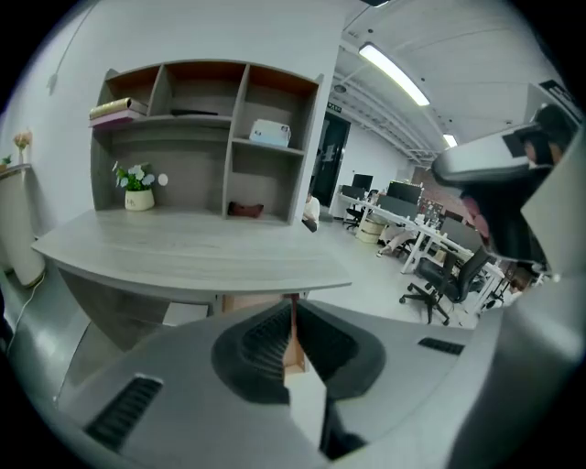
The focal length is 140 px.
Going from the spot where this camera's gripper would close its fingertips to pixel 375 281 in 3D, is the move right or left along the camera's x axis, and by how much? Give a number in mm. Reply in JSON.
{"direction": "right", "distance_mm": 978}

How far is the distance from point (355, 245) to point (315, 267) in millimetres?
2447

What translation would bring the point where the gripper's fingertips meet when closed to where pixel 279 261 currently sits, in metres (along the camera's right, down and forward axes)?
(-0.039, 0.008, 0.198)

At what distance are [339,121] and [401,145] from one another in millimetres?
1961

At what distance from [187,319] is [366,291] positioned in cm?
150.4

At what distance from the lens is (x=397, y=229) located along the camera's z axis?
2.389 metres

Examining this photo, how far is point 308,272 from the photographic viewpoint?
0.292m

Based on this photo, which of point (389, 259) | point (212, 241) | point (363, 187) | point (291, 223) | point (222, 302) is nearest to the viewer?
point (222, 302)

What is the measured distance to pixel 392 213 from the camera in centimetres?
202.3

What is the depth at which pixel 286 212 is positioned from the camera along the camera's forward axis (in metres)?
0.589

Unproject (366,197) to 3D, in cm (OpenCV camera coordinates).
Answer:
(159.1, -80.9, 277.1)

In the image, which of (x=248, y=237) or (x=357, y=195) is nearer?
(x=248, y=237)

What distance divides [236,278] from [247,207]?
1.199ft

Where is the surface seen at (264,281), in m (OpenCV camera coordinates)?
(-0.053, 0.085, 0.241)

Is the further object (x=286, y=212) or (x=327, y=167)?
(x=327, y=167)

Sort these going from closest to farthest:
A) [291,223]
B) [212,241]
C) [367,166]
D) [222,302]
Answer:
[222,302] < [212,241] < [291,223] < [367,166]

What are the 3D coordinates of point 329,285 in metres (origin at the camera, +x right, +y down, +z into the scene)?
(0.072, 0.103, 0.268)

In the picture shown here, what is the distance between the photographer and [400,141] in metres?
2.946

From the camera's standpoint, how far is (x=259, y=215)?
0.555 m

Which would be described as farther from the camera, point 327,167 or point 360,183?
point 327,167

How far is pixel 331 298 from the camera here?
1.147m

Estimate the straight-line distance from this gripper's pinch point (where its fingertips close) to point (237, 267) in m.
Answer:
0.190

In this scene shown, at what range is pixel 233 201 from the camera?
0.544 m

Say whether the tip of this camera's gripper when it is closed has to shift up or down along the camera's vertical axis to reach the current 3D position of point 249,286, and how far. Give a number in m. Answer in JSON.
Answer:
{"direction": "down", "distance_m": 0.035}

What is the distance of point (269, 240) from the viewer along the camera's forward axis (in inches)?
15.34

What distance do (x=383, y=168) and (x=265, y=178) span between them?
4.482 meters

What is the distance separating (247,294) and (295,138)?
0.570 metres
